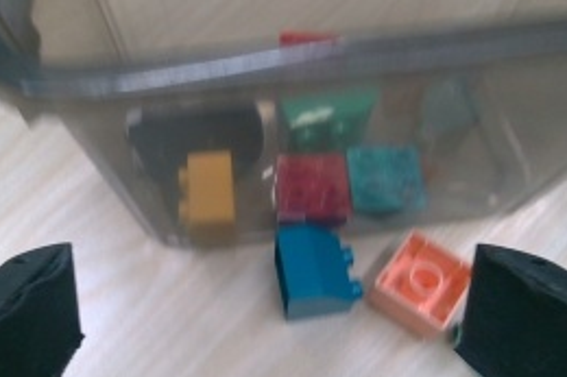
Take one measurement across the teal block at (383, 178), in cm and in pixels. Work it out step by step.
Real size ≈ 2.7 cm
Edges: (350, 181), (422, 176)
Size in the image = √((422 − 350)² + (181 − 176)²) = 72 px
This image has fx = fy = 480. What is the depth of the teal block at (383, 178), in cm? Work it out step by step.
Distance = focal length × real size / size in the image = 480 × 2.7 / 72 = 18.0 cm
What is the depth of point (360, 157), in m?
0.159
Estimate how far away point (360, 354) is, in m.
0.205
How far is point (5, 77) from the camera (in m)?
0.112
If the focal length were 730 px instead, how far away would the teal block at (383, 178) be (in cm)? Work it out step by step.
Distance = focal length × real size / size in the image = 730 × 2.7 / 72 = 27.4 cm
